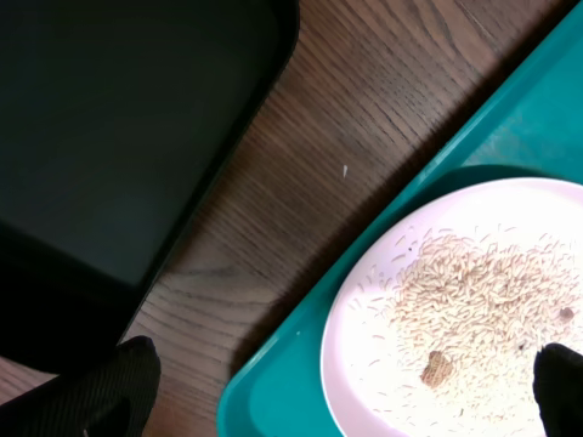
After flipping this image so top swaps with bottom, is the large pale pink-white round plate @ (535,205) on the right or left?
right
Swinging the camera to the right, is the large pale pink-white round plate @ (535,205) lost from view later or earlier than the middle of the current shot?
later
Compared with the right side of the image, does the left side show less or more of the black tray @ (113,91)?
more
